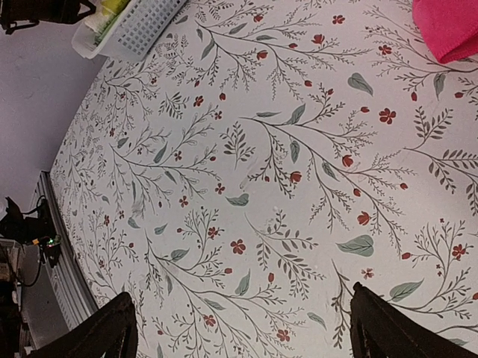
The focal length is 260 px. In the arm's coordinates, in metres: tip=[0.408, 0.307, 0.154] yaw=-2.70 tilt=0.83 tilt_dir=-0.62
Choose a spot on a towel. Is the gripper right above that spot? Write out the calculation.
Towel: at (438, 30)
Spot straight below the gripper: (317, 268)
Gap right in the image: about 0.161 m
Gap up in the image: about 0.202 m
Image right, in the arm's axes = (cos(yaw), sin(yaw)) = (cos(-2.70), sin(-2.70)) = (-0.904, -0.427)
Image up, in the arm's axes = (-sin(yaw), cos(yaw)) = (0.427, -0.904)
Move = gap right * image right + gap up * image up = 0.161 * (-0.904, -0.427) + 0.202 * (0.427, -0.904) = (-0.059, -0.251) m
New position = tip + move = (0.408, 0.307) + (-0.059, -0.251) = (0.349, 0.056) m
Length of the move = sqrt((-0.059)^2 + (-0.251)^2) = 0.258 m
Lined up (within 0.02 m)? 0.258 >= 0.02, so no
